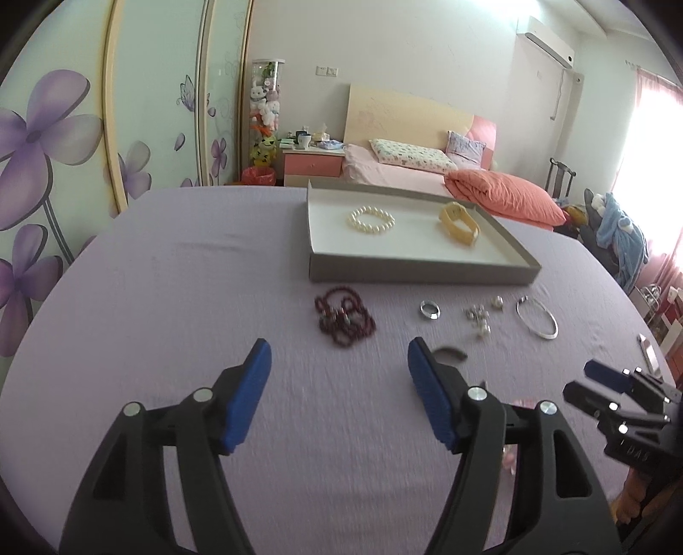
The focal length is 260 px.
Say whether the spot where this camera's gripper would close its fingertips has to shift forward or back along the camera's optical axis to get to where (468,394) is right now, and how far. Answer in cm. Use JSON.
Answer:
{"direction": "back", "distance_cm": 6.0}

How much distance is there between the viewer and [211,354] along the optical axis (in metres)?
0.184

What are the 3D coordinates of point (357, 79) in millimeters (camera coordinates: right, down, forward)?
(137, -1653, 1708)

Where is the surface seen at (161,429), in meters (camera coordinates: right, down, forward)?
(-0.056, 0.047, 0.057)

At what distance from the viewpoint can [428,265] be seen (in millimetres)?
266

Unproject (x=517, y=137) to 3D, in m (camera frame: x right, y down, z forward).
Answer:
(1.917, -1.533, 2.047)

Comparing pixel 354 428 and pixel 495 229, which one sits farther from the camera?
pixel 495 229

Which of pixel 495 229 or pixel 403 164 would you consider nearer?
pixel 495 229

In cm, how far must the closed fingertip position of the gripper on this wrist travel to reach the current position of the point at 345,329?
9.0

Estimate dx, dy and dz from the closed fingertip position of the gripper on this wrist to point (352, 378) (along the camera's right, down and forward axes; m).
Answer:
(0.009, 0.041, 0.058)

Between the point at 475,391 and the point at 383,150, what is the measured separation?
196.1 cm

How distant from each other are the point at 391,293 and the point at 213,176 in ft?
5.335

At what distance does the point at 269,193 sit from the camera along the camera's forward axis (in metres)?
0.424

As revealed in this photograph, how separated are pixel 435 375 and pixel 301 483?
115 millimetres

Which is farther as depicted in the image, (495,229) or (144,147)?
(144,147)

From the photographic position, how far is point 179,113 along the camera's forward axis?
87.5cm

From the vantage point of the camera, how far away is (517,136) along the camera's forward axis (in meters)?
2.047

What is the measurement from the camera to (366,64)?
5.335 ft

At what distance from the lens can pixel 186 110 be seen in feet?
3.037

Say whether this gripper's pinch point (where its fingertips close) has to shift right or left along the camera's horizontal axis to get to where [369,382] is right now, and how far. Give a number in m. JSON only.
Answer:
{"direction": "right", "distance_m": 0.022}

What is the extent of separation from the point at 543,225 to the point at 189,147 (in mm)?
2070

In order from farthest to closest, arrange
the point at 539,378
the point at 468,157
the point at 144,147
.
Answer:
the point at 468,157 → the point at 144,147 → the point at 539,378

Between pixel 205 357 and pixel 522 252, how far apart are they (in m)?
0.439

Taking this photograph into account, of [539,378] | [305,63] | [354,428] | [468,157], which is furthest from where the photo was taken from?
[468,157]

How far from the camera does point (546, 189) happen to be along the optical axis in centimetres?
199.4

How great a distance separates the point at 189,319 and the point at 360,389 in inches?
6.23

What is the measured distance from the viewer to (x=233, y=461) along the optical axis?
0.413ft
